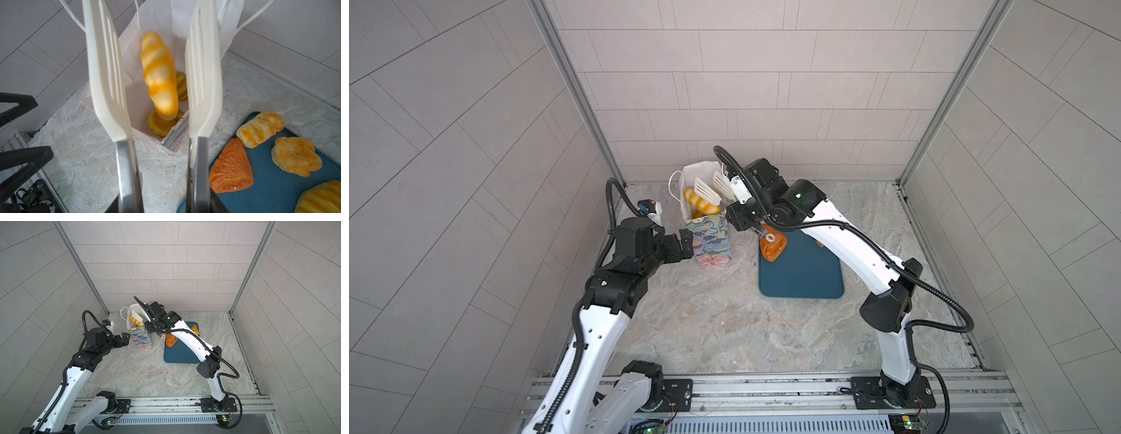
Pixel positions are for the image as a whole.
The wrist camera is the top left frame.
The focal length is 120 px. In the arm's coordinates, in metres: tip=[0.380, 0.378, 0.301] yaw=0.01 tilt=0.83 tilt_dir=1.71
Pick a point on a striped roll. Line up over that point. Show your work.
Striped roll: pixel (160, 76)
Where the gripper would land: (176, 167)
Offset right in the picture ≈ -0.007 m
Offset up in the picture ≈ 0.113 m
Picture right, in the arm's axes = (cos(yaw), sin(yaw)) = (cos(0.01), sin(0.01)) = (1.000, 0.010)
Picture up, in the arm's axes = (-sin(yaw), cos(yaw)) = (-0.010, 1.000)
Move = offset right · picture right + offset up · picture up = -0.007 · (1.000, 0.010) + 0.113 · (-0.010, 1.000) = (-0.008, 0.113) m
Target = tip + move = (0.380, 0.378) + (-0.008, 0.113) = (0.372, 0.491) m
Distance to move = √((-0.008)² + 0.113²) = 0.113 m
Already lined up (within 0.02 m)? 0.113 ≥ 0.02, so no
